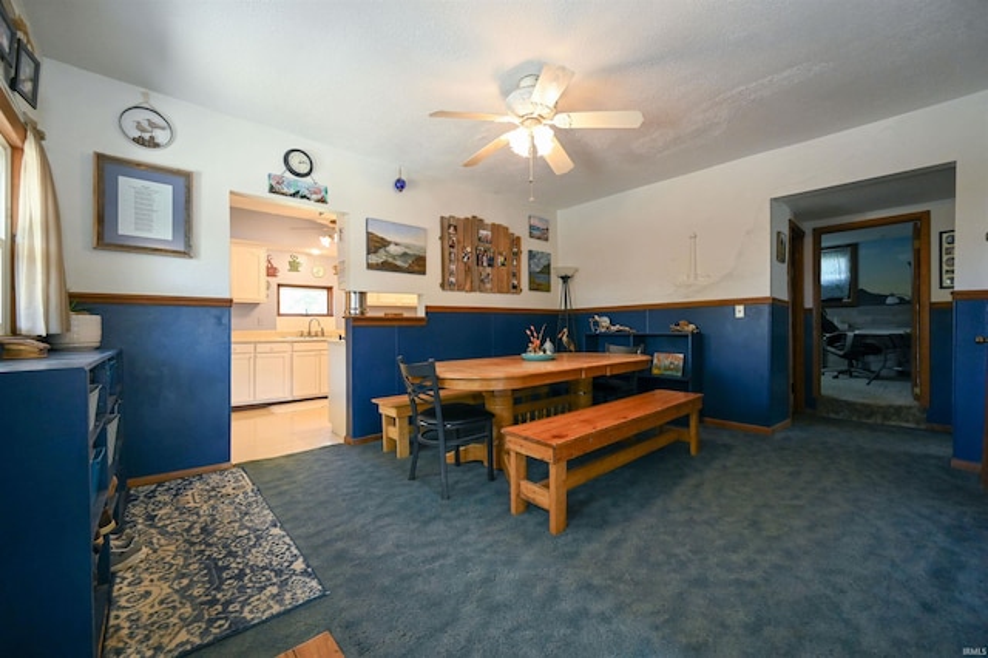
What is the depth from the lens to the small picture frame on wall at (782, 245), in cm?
392.2
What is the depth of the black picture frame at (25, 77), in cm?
190.8
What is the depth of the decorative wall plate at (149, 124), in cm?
268.0
